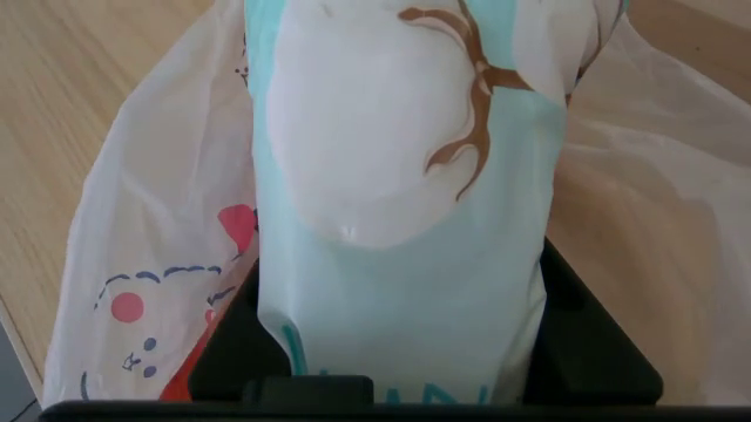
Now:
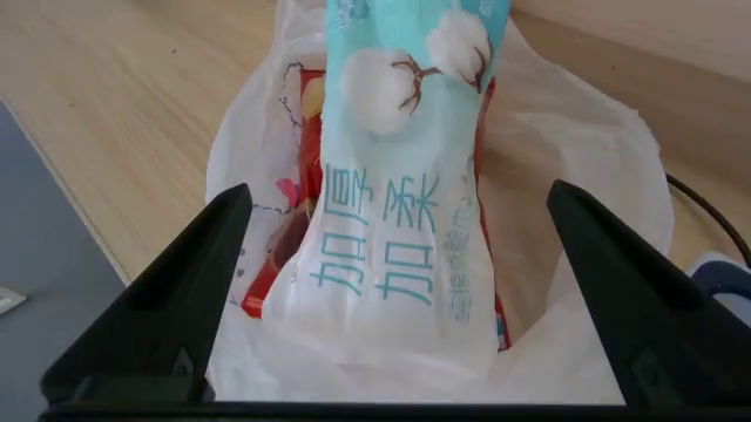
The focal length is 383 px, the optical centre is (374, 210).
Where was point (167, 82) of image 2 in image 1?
[98, 27]
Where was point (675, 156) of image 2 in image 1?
out of view
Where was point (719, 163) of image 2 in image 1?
out of view
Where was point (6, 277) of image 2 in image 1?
out of view
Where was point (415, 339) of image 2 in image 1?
out of view
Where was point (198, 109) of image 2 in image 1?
[138, 70]
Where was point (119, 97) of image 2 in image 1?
[28, 44]
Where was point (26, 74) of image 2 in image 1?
out of view
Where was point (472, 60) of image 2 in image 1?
moved
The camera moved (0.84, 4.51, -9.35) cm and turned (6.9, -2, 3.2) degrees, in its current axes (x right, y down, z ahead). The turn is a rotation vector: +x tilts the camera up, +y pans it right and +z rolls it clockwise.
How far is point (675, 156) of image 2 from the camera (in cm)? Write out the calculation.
Match in image 1: out of view, so can't triangulate
Estimated depth ≈ 32.4 cm
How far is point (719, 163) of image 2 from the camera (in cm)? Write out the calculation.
Match in image 1: out of view, so can't triangulate
Estimated depth ≈ 31.8 cm
